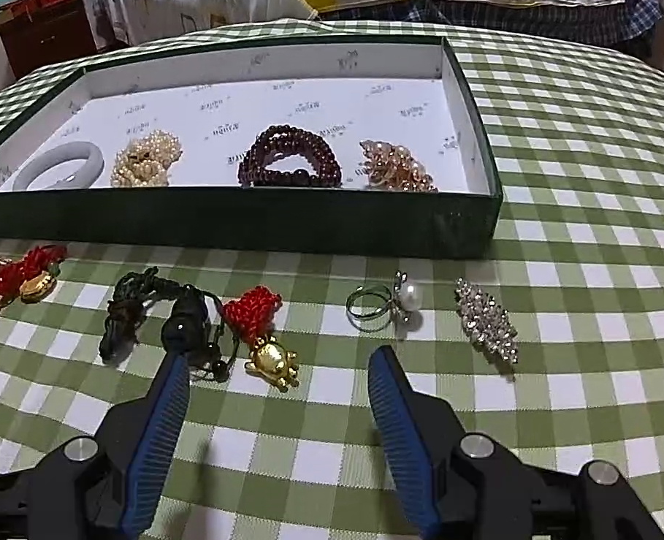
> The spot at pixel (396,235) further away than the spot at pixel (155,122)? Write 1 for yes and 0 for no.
0
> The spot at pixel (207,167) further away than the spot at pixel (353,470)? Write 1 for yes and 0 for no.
1
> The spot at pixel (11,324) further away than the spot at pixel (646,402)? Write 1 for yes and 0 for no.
1
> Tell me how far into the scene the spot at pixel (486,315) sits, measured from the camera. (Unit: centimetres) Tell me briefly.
16.1 centimeters, roughly.
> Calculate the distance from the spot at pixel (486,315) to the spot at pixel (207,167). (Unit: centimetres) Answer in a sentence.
It comes to 18.0 centimeters.
